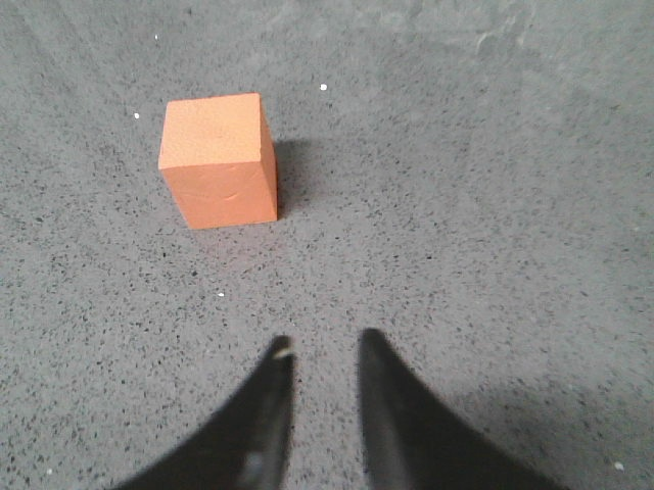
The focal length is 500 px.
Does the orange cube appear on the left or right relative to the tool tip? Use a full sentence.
Aligning the TCP with the orange cube requires a shift to the left.
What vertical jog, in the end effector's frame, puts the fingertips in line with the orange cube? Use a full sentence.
To line the gripper up with the orange cube in its own frame, it must move 0.009m up.
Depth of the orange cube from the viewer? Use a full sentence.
The orange cube lies at roughly 0.293m from the camera.
